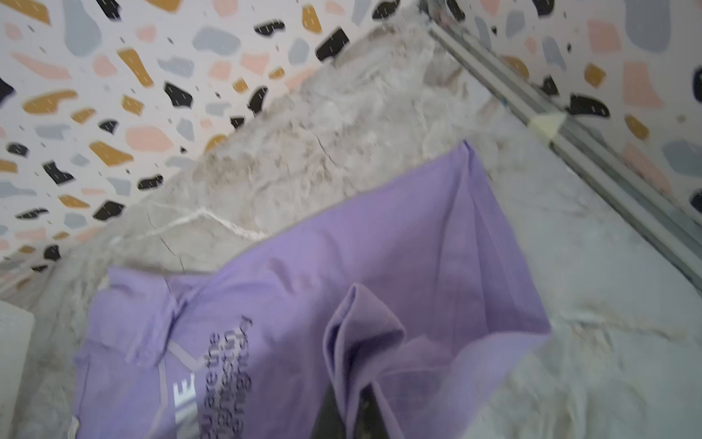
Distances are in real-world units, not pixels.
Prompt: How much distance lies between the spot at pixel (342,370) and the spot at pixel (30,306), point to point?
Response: Approximately 72.4 cm.

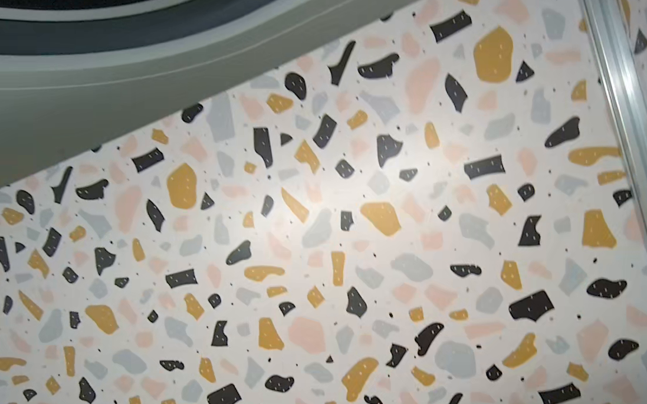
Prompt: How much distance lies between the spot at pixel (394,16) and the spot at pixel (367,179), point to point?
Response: Approximately 20.4 cm.

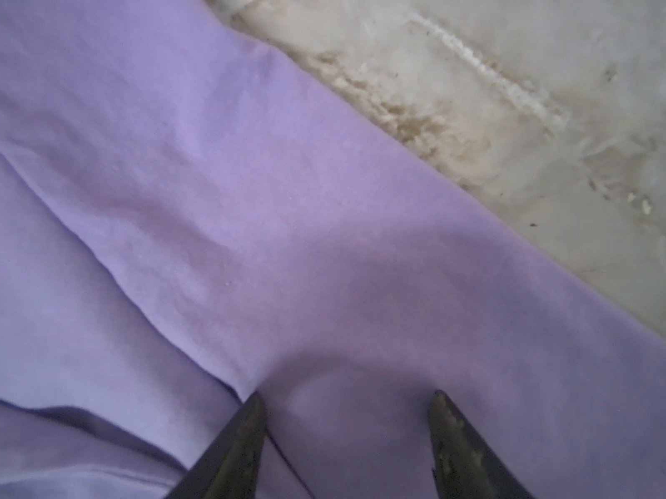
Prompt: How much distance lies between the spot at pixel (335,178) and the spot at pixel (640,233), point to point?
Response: Approximately 10.9 cm.

